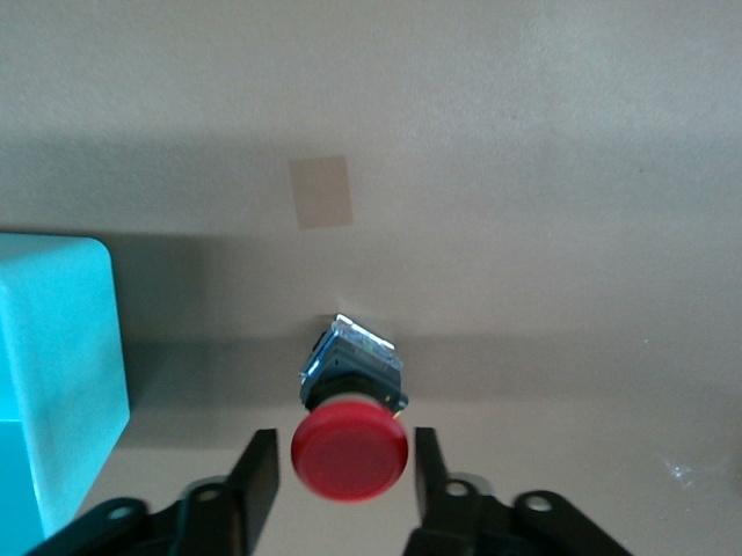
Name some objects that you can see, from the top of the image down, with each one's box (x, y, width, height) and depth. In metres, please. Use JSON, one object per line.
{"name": "cyan box", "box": [0, 234, 129, 322], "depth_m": 0.156}
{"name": "red push button", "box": [291, 401, 117, 101], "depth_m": 0.142}

